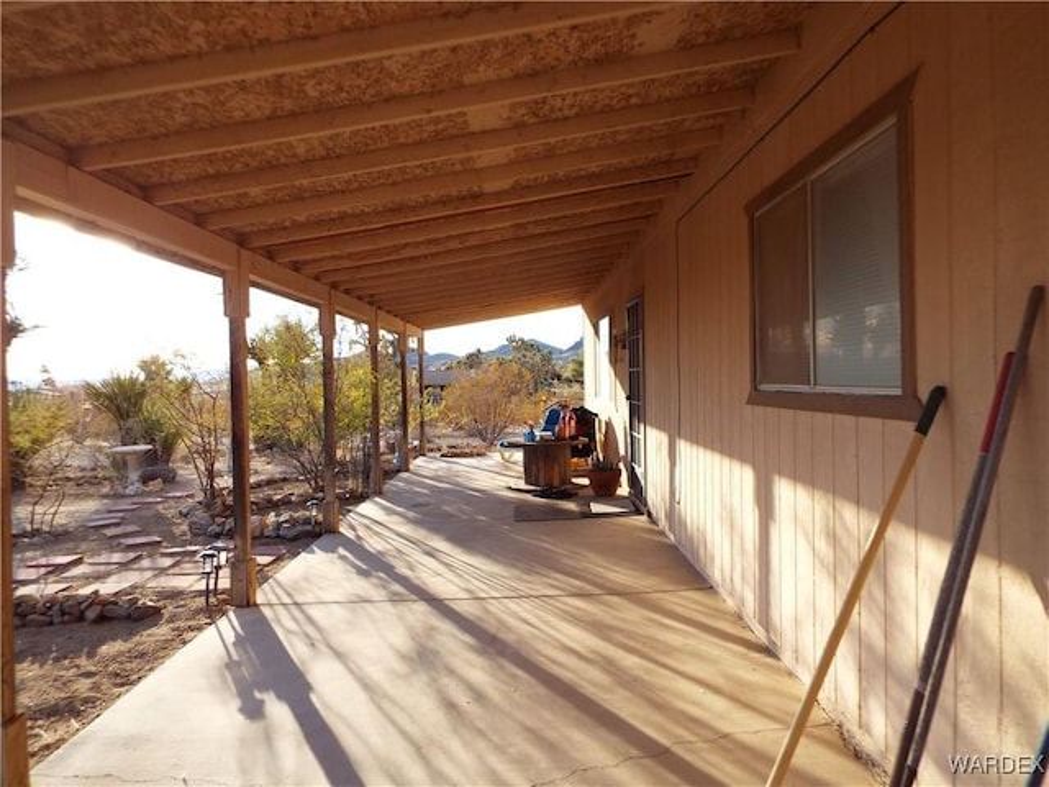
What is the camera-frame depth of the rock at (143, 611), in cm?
403.5
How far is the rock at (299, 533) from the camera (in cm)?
610.2
